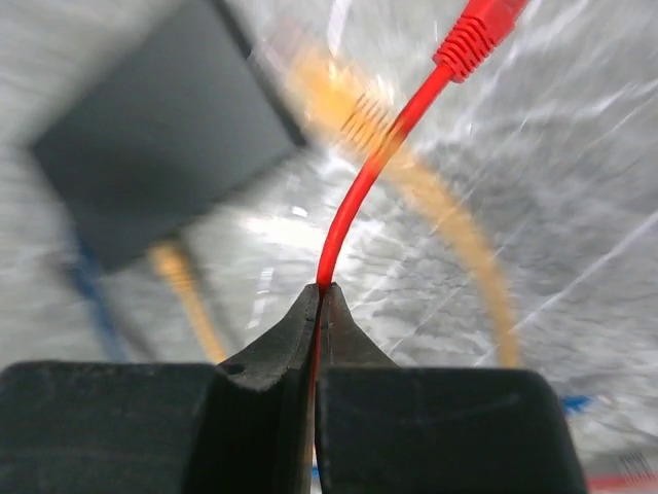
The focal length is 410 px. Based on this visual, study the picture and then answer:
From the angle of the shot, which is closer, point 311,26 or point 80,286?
point 311,26

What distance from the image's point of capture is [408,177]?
0.734ft

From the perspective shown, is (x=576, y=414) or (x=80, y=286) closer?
(x=576, y=414)

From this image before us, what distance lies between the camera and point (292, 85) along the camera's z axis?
227 mm

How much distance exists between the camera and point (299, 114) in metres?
0.230

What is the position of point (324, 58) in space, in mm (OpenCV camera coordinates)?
(-7, -101, 219)

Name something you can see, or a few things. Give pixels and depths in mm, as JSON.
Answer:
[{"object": "plug", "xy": [483, 26], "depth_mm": 121}]

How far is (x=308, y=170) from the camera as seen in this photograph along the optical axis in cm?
23.6

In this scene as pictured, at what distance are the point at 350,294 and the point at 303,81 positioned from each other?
0.415ft

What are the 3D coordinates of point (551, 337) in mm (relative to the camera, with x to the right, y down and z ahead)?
(121, 52, 227)

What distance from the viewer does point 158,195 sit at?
23.5 centimetres

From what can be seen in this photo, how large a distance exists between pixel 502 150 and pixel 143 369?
0.212 meters

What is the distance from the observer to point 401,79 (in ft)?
0.697

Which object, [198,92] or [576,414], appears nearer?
[198,92]

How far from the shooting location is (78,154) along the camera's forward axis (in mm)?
241

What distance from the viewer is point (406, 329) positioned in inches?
9.70

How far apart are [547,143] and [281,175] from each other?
145 mm

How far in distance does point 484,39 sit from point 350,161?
0.114 m
